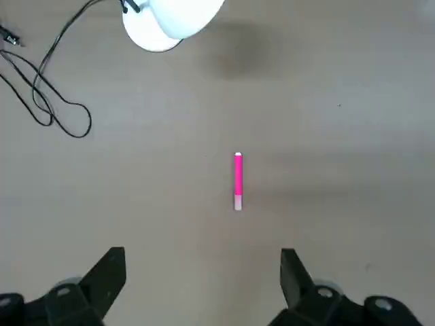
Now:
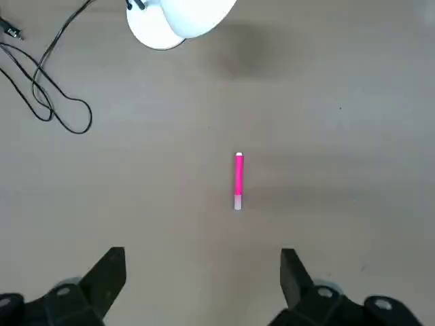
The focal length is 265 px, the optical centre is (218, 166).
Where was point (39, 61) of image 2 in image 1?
[38, 67]
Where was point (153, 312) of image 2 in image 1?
[156, 313]
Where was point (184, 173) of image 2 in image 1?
[183, 174]
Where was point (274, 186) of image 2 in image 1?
[274, 186]
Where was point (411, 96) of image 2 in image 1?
[412, 91]
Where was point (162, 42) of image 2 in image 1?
[158, 45]
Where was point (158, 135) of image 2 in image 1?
[157, 137]
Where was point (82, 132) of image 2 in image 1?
[82, 135]
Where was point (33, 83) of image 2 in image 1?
[33, 89]
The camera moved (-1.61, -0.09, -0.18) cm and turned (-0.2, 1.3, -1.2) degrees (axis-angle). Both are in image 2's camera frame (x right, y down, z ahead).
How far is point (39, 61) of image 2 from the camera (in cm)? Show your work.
In image 1: (38, 67)
Lens distortion: small
With the camera's turn undone = (38, 67) rotated by (0.2, -1.3, 1.2) degrees = (31, 60)
Disparity in x = 31 - 39 = -8 px, too small to triangulate
Depth by eye ~ 56.8 cm
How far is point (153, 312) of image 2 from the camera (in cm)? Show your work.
In image 1: (156, 313)
Lens distortion: small
With the camera's turn undone = (156, 313) rotated by (0.2, -1.3, 1.2) degrees = (147, 311)
Disparity in x = 147 - 153 = -6 px, too small to triangulate
Depth by eye ~ 65.5 cm
